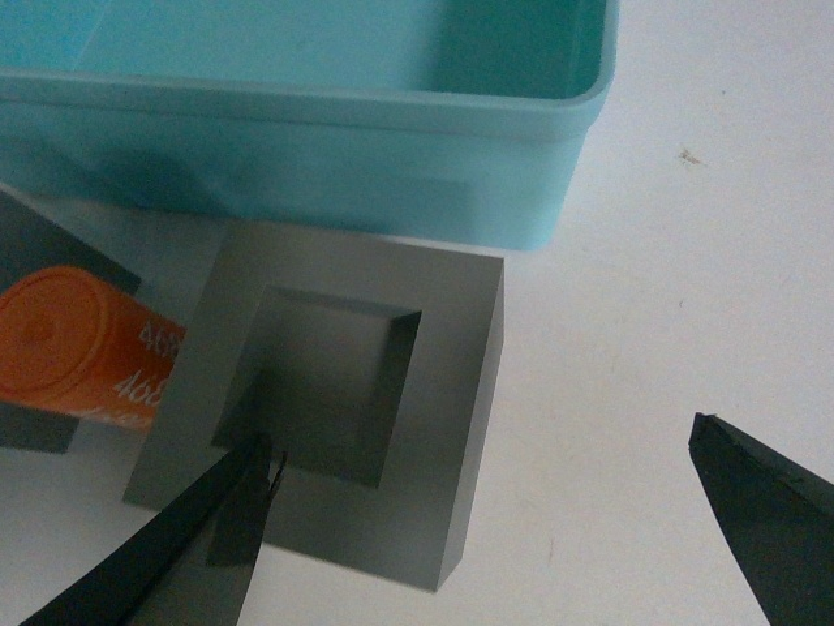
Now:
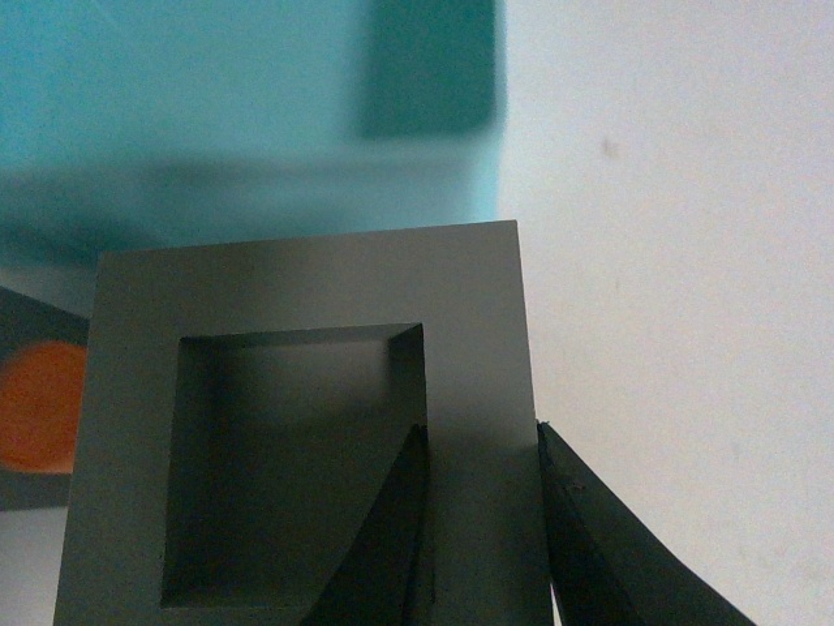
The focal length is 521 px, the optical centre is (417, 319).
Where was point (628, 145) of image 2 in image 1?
[709, 158]
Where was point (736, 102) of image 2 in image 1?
out of view
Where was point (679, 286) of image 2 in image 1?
[747, 313]
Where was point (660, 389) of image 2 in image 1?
hidden
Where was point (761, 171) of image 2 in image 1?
out of view
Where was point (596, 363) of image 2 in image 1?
[645, 381]
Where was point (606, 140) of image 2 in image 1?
[685, 149]
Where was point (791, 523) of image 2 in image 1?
out of view
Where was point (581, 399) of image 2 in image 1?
[625, 418]
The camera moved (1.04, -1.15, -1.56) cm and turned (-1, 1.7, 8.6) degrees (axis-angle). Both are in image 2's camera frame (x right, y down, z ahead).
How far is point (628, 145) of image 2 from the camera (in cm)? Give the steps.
In image 1: (709, 158)
Lens distortion: small
Corrected for the turn = (709, 158) rotated by (1, -1.7, -8.6) degrees = (663, 110)
Parallax in x = 663 - 628 = 35 px
Pixels from centre = 663 - 417 = 246 px
Depth = (focal length * move right - pixels from centre * move ahead) / parallax = (521 * 1.04 - 246 * (-1.56)) / 35 = (541.84 - (-383.76)) / 35 = 925.6 / 35 = 26.4 cm
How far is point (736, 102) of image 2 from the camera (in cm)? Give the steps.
In image 1: out of view, so can't triangulate
Estimated depth ~ 25.5 cm
